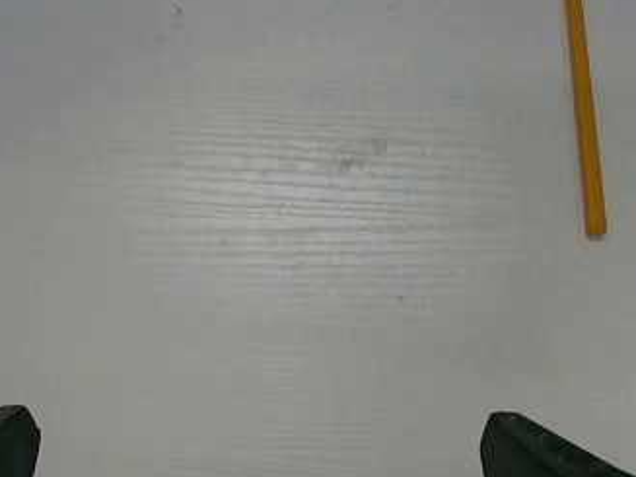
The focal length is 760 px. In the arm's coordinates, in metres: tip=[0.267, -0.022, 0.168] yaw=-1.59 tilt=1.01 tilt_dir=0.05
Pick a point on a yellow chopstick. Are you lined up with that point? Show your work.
Yellow chopstick: pixel (576, 26)
Where the gripper would land if lowered straight down: (317, 431)
Offset right in the image ≈ 0.105 m
Offset up in the image ≈ 0.160 m
Image right, in the arm's axes = (cos(yaw), sin(yaw)) = (cos(-1.59), sin(-1.59)) = (-0.019, -1.000)
Image up, in the arm's axes = (-sin(yaw), cos(yaw)) = (1.000, -0.019)
Move = offset right * image right + offset up * image up = 0.105 * (-0.019, -1.000) + 0.160 * (1.000, -0.019) = (0.158, -0.108) m
New position = tip + move = (0.267, -0.022) + (0.158, -0.108) = (0.425, -0.130) m
Length of the move = sqrt(0.158^2 + (-0.108)^2) = 0.191 m
Lined up (within 0.02 m)? 0.191 >= 0.02, so no
